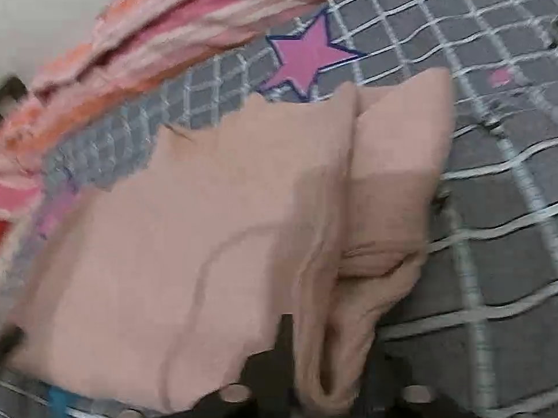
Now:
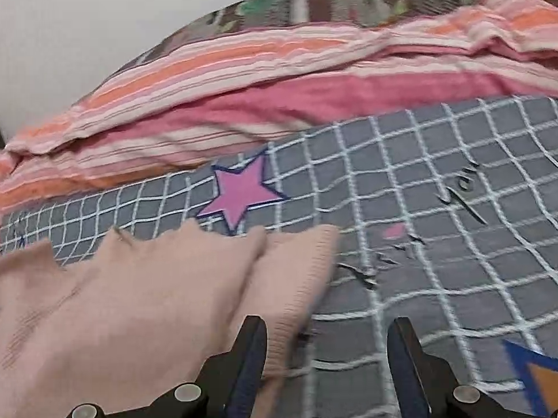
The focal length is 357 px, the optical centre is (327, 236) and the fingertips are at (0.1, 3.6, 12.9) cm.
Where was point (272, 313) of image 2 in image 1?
[395, 175]
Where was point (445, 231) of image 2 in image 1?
out of view
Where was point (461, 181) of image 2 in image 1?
out of view
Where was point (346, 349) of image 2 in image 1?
[495, 212]
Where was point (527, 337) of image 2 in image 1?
out of view
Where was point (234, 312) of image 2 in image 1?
[348, 178]
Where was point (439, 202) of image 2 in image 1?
[542, 46]
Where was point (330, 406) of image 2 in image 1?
[496, 286]
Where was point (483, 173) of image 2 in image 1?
out of view
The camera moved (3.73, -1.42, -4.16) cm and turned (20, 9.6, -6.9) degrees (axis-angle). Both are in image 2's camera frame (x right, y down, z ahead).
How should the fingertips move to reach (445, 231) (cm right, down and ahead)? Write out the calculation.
In image 1: out of view, so can't triangulate
Estimated depth ≈ 29.1 cm
Right of the camera ≈ 10.0 cm
Down from the camera ≈ -0.4 cm
From the fingertips = (right, down, depth) - fingertips = (10.0, -0.4, 29.1) - (0.1, 3.6, 12.9) = (9.9, -4.0, 16.2) cm
Between the fingers? no
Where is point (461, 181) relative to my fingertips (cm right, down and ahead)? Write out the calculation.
In image 1: out of view, so can't triangulate
Estimated depth ≈ 32.6 cm
Right of the camera ≈ 13.0 cm
Down from the camera ≈ -5.4 cm
From the fingertips = (right, down, depth) - fingertips = (13.0, -5.4, 32.6) - (0.1, 3.6, 12.9) = (12.9, -9.0, 19.7) cm
Between the fingers? no
